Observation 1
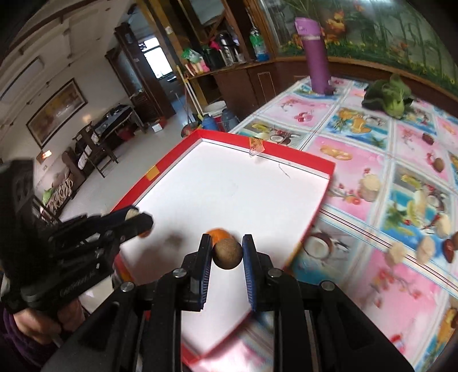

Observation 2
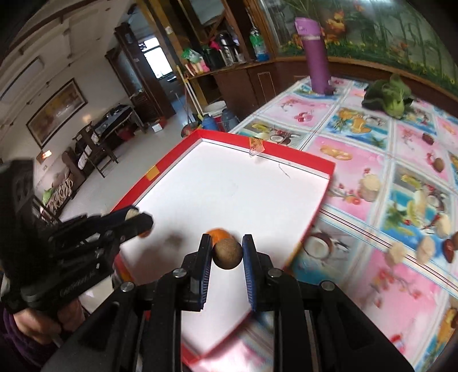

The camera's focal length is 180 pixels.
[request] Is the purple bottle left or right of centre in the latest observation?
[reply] right
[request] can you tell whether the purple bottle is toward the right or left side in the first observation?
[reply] right
